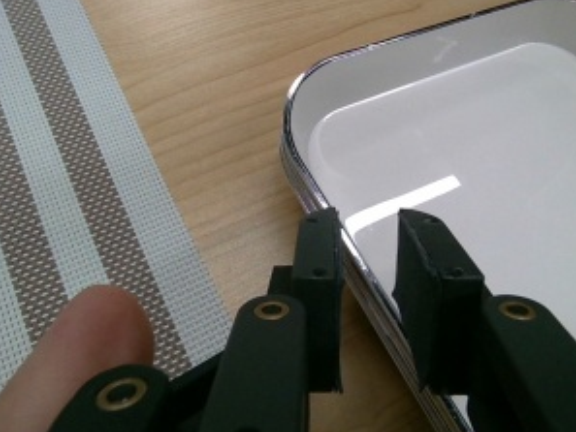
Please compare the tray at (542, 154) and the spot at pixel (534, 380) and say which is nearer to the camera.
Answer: The spot at pixel (534, 380)
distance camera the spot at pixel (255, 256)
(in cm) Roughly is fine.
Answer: 13 cm
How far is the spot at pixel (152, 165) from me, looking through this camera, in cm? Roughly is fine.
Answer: 14 cm
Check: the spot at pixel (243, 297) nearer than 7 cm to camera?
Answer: No
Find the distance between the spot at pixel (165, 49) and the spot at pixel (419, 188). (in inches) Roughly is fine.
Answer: 4 in
